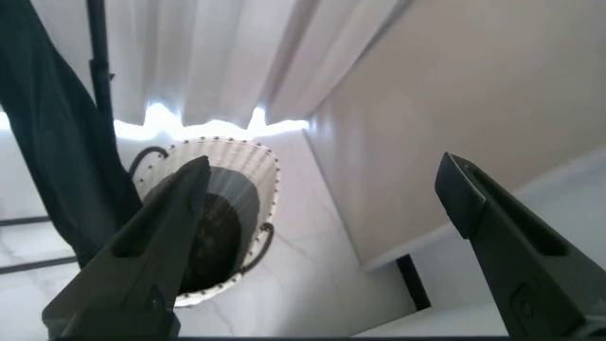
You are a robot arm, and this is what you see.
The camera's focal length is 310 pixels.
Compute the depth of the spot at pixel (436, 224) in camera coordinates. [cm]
103.0 centimetres
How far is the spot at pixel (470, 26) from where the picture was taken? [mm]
916 millimetres
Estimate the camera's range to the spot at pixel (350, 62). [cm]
129.9 centimetres
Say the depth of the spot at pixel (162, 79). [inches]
44.1 inches
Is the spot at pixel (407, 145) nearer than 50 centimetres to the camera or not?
nope
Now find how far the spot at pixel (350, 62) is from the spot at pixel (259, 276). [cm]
93.0 centimetres
